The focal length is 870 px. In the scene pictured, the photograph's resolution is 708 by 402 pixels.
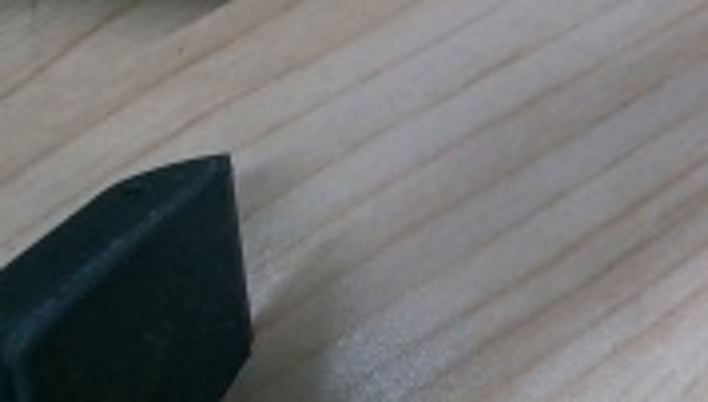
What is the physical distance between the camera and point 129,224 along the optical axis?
0.079 metres

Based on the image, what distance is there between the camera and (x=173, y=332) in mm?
83

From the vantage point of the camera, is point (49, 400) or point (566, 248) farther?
point (566, 248)

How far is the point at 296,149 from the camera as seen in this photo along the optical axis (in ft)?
0.472

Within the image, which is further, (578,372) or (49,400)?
(578,372)

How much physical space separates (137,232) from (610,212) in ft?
0.252

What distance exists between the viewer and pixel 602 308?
12.2 cm

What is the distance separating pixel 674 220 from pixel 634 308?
0.053 feet

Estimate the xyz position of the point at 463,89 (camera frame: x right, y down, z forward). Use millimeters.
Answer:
(19, -19, 144)

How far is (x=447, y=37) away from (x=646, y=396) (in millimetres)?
70

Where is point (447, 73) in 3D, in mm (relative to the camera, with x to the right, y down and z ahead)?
(16, -22, 147)

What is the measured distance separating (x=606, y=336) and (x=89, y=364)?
0.241 ft

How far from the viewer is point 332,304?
0.127m

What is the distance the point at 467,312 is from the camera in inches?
4.92

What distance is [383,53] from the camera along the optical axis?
15.1 cm

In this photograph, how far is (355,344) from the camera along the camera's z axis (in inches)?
4.92

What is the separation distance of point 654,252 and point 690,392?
0.85 inches

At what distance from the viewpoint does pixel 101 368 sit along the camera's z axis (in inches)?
2.86

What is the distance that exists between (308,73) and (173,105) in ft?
0.074

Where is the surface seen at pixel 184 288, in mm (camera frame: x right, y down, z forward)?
(-15, 8, 85)

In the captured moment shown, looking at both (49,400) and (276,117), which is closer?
(49,400)
